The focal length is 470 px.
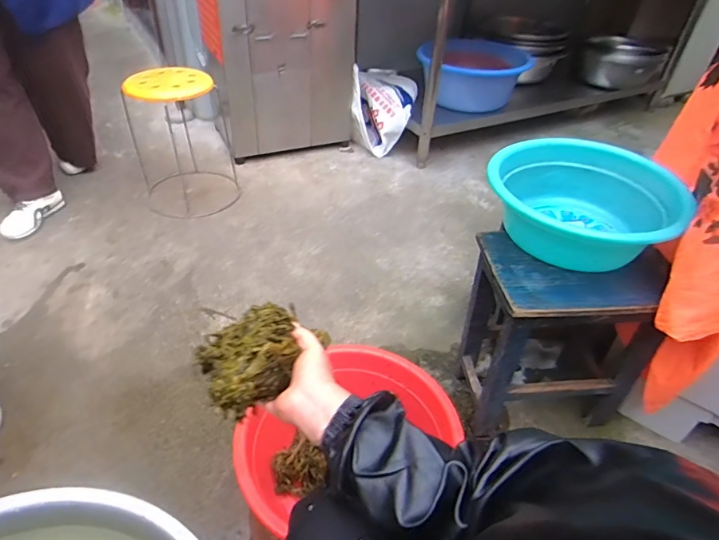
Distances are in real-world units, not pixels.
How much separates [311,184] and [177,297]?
2.333ft

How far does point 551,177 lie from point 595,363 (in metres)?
0.51

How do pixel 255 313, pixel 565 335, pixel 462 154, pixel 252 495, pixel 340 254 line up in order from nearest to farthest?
pixel 255 313, pixel 252 495, pixel 565 335, pixel 340 254, pixel 462 154

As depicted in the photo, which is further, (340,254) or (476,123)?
(476,123)

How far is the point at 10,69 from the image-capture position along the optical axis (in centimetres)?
133.6

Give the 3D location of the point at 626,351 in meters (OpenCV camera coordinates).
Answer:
(0.639, 0.195, 1.131)

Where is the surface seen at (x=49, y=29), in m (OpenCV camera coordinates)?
(-0.878, -0.680, 1.303)

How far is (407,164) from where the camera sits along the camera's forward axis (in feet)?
6.50

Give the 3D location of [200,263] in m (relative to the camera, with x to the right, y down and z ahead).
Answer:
(-0.483, -0.021, 1.409)

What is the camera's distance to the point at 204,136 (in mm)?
2018

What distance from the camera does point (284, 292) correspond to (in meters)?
1.39

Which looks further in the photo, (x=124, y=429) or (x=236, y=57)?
(x=236, y=57)

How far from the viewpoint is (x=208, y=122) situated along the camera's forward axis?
2.12 m

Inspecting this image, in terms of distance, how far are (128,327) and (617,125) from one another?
2.56 metres

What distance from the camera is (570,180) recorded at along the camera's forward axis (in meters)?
0.96

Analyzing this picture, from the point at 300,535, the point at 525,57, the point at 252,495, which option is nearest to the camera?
the point at 300,535

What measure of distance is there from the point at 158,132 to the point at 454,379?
1.64 meters

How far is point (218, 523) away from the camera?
34.03 inches

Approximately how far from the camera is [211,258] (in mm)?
1436

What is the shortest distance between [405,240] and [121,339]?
2.917 ft

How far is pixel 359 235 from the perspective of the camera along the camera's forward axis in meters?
1.56

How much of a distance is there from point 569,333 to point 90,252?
1.39 meters

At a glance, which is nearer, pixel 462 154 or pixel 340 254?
pixel 340 254
